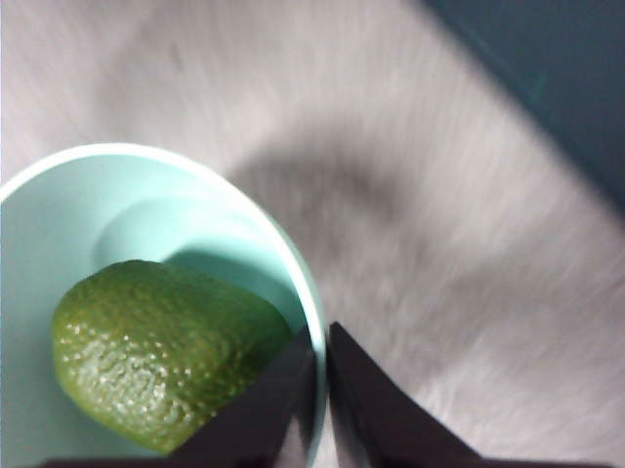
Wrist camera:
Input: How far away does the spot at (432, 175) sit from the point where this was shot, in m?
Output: Approximately 0.170 meters.
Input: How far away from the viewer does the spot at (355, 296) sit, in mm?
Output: 178 millimeters.
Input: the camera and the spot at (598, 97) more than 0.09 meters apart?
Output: yep
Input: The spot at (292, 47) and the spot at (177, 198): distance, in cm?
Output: approx 8.5 centimeters
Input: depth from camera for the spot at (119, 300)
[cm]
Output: Around 11.9 centimeters.
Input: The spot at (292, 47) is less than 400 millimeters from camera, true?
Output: yep
